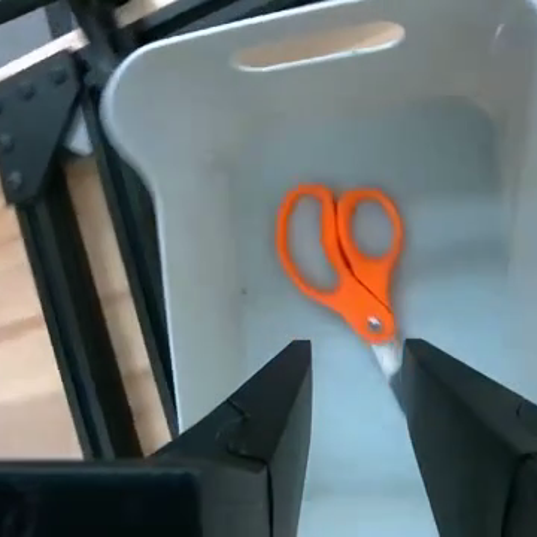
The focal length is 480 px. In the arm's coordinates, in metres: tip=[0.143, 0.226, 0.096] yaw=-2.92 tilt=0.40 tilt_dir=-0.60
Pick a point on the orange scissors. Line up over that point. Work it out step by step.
Orange scissors: at (346, 276)
Spot straight below the gripper: (407, 300)
Offset right in the picture ~ -0.027 m
Offset up in the picture ~ 0.011 m
Picture right, in the arm's axes = (cos(yaw), sin(yaw)) = (cos(-2.92), sin(-2.92)) = (-0.976, -0.220)
Picture up, in the arm's axes = (-sin(yaw), cos(yaw)) = (0.220, -0.976)
Move = offset right * picture right + offset up * picture up = -0.027 * (-0.976, -0.220) + 0.011 * (0.220, -0.976) = (0.029, -0.005) m
Goal = tip + move = (0.143, 0.226) + (0.029, -0.005) = (0.172, 0.221) m
Length of the move = sqrt(0.029**2 + (-0.005)**2) = 0.029 m
Lined up before moving (within 0.02 m)? 0.029 >= 0.02, so no
